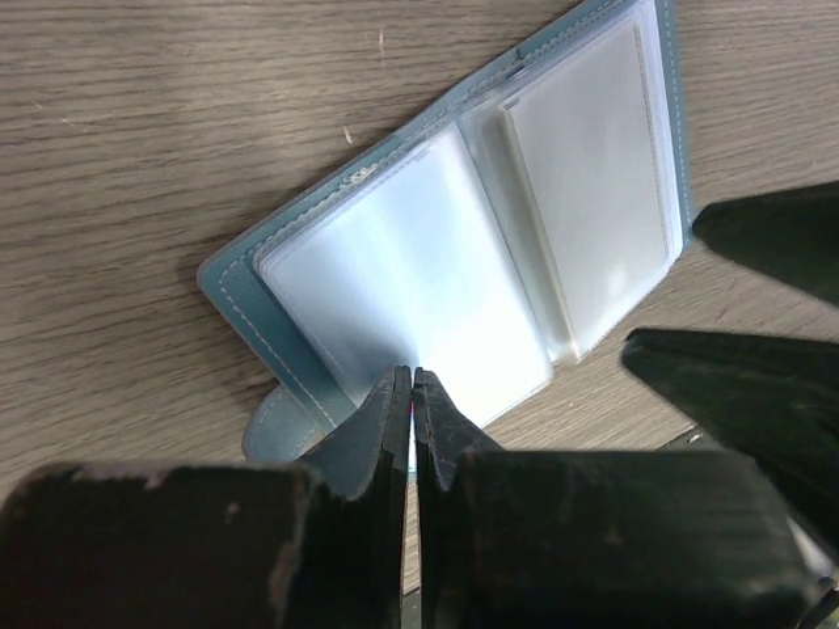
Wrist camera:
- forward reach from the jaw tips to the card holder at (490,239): 2.9cm
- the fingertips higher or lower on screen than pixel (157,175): lower
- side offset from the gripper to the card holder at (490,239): 2.4cm to the right
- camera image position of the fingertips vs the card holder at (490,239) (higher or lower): lower
